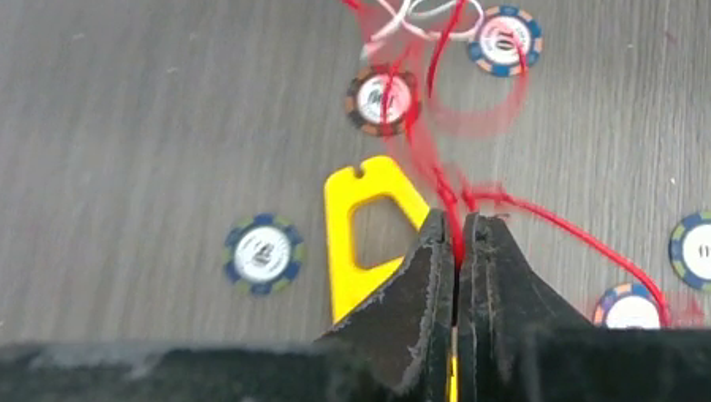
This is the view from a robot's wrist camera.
Prompt: Point (281,309) from point (40,70), distance?
Options: 10cm | 19cm | 3cm | 6cm
Response: 19cm

Prompt: Checking: how far is point (53,22) from my camera right now?
Options: 40cm | 64cm
Response: 40cm

Prompt: What depth does the camera see point (409,227) at?
Options: 11cm | 19cm | 35cm
Response: 35cm

Prompt: At what distance from the camera does point (281,309) appear?
Options: 36cm | 17cm | 75cm
Response: 36cm

Prompt: Distance, point (409,227) to point (84,141)?
Options: 6cm | 18cm | 10cm | 3cm
Response: 18cm

